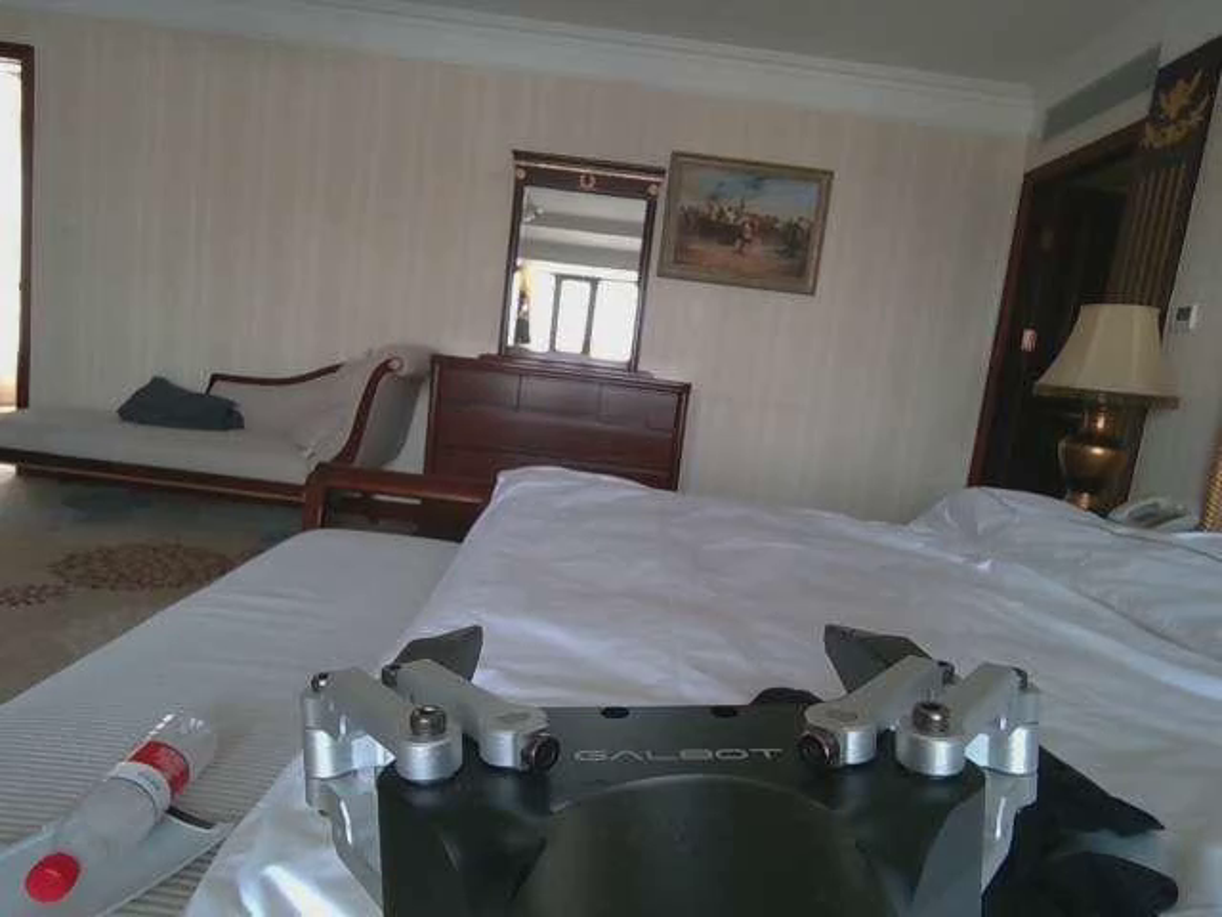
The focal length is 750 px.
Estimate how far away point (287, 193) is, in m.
3.610
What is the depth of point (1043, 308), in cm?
356.7
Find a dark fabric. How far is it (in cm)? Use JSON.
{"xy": [163, 402], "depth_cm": 337.6}
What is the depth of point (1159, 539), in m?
1.331
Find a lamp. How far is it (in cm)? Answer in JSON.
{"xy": [1110, 367], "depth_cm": 243.1}
